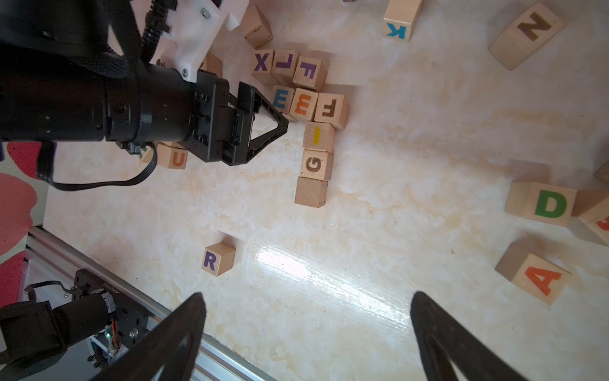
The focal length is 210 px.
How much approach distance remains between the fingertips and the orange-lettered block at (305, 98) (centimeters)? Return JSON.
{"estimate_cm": 19.5}
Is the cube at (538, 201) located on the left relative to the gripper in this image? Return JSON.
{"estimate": false}
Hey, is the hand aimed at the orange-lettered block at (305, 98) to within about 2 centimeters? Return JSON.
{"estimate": false}
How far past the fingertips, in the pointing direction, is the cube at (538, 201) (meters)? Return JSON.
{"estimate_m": 0.091}
